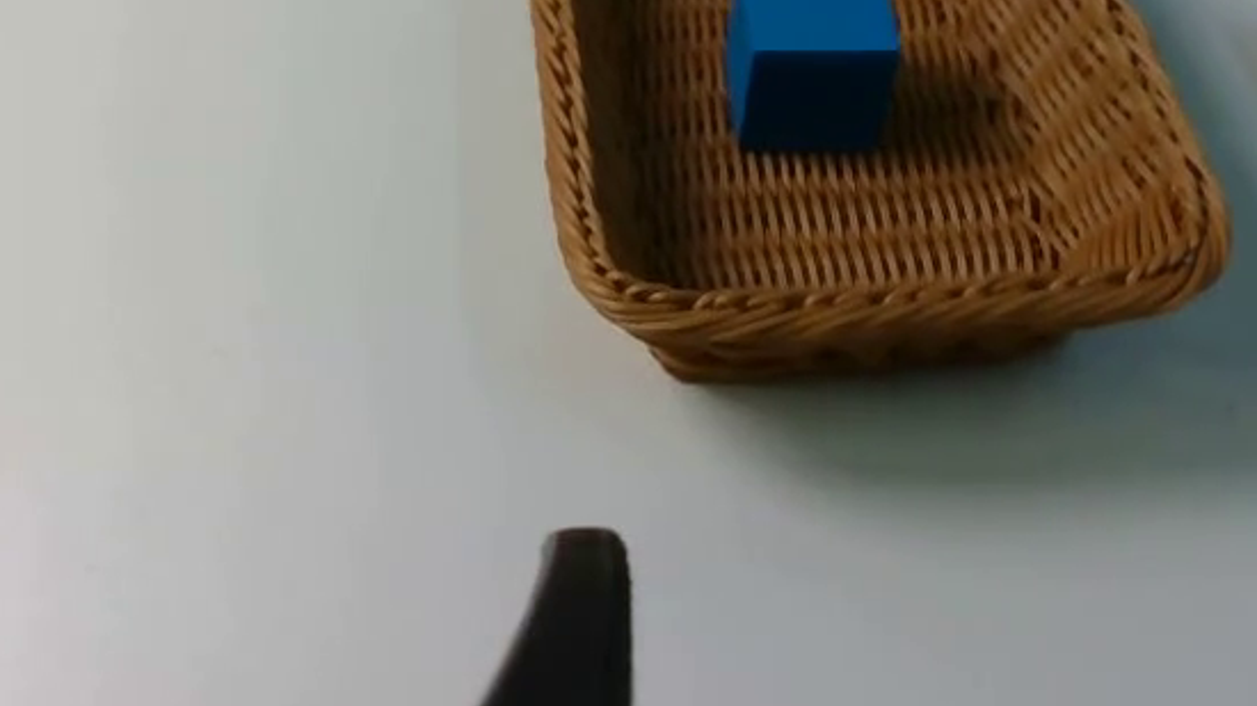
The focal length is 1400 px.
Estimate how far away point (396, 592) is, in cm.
41.9
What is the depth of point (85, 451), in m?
0.451
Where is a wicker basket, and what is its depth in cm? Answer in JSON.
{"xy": [1034, 202], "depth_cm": 49.1}
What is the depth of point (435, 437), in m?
0.451
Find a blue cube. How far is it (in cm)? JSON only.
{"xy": [812, 23], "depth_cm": 47.4}
